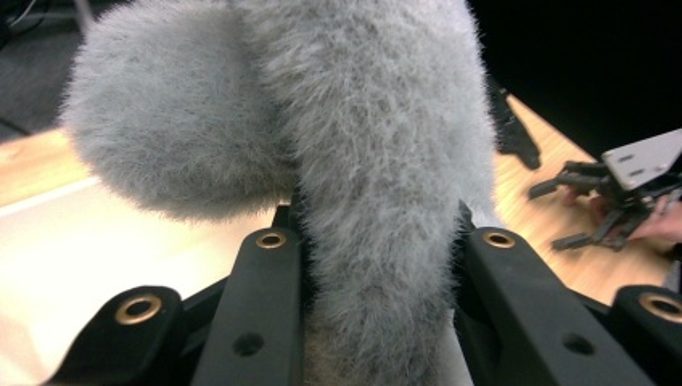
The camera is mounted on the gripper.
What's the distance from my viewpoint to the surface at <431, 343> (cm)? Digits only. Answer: 7.7
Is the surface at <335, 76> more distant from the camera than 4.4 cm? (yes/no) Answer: yes
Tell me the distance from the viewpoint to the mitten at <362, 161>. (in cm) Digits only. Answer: 7.6
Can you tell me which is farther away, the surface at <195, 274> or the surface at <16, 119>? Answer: surface at <16, 119>
